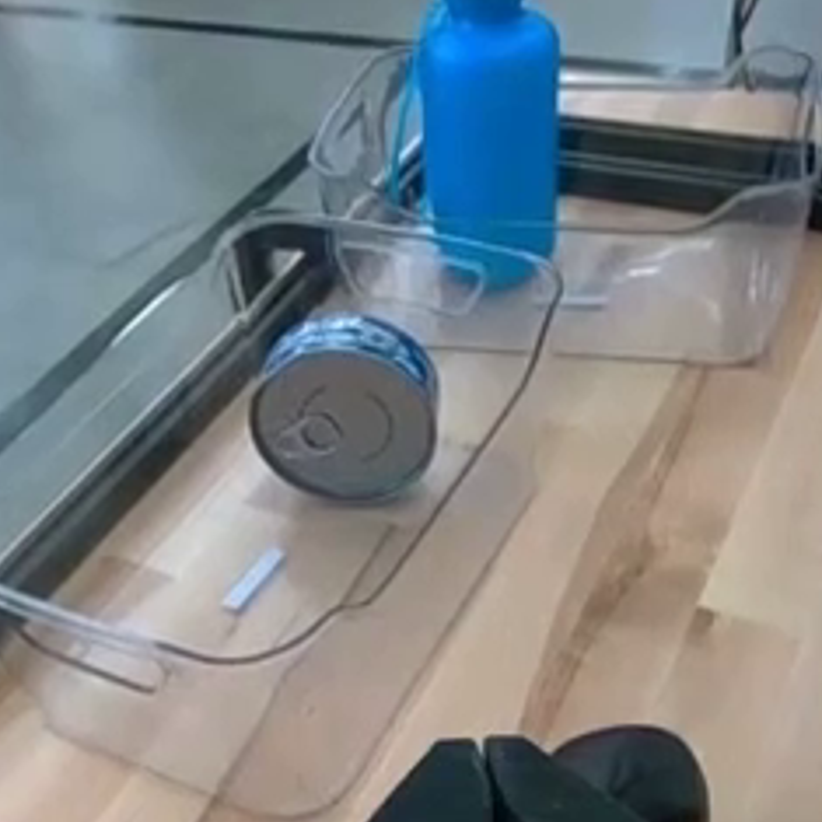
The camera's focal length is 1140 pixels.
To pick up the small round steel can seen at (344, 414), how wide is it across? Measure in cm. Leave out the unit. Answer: 8.4
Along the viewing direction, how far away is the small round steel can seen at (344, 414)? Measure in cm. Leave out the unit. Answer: 51.0
